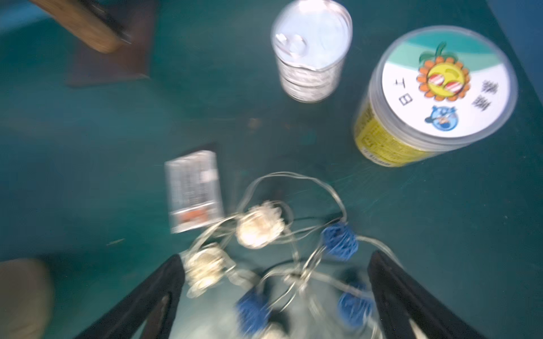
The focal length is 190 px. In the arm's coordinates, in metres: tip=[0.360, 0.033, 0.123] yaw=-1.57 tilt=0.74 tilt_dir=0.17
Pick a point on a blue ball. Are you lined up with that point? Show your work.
Blue ball: at (340, 241)
Spot straight below the gripper: (287, 241)
Gap right in the image ≈ 0.054 m
Gap up in the image ≈ 0.002 m
Image right, in the arm's axes = (cos(yaw), sin(yaw)) = (cos(-1.57), sin(-1.57)) = (0.001, -1.000)
Image up, in the arm's axes = (-sin(yaw), cos(yaw)) = (1.000, 0.001)
Move = gap right · image right + gap up · image up = 0.054 · (0.001, -1.000) + 0.002 · (1.000, 0.001) = (0.002, -0.054) m
New position = tip + move = (0.360, 0.033) + (0.002, -0.054) = (0.362, -0.021) m
Length of the move = √(0.002² + (-0.054)²) = 0.054 m
Lined up (within 0.02 m)? 0.054 ≥ 0.02, so no
